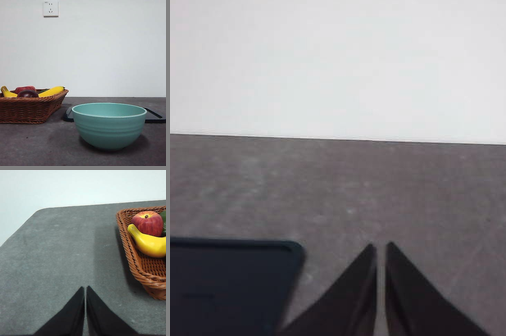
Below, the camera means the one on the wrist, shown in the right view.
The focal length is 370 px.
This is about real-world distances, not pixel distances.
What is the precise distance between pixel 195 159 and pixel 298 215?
272 millimetres

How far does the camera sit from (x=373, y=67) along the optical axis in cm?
67.6

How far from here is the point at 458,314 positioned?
0.255 feet

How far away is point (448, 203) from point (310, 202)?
197mm

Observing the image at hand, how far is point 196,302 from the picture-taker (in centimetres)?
36.4

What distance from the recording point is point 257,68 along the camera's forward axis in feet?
2.332

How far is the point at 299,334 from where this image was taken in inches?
2.92

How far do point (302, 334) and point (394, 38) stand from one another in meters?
0.641

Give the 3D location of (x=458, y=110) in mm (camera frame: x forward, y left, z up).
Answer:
(687, -229, 111)

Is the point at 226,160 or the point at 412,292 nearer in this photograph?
the point at 412,292

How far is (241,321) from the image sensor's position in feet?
1.115

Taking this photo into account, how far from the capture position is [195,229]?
48.3 centimetres

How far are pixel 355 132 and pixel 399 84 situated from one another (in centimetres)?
12.9

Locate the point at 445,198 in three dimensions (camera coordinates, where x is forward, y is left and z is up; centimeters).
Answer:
(52.8, -15.8, -4.5)

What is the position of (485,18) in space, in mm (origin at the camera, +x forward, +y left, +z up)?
(611, -251, 257)

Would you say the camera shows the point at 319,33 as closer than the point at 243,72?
Yes

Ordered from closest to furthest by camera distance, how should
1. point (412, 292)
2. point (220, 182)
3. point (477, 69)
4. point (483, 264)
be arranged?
point (412, 292)
point (483, 264)
point (220, 182)
point (477, 69)

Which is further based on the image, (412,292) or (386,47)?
(386,47)

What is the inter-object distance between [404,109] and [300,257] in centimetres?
39.7

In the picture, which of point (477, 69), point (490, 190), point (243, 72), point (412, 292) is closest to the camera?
point (412, 292)

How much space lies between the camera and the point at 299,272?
1.313 feet

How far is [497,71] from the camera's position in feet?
2.116

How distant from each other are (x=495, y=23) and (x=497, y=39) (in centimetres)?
2.8
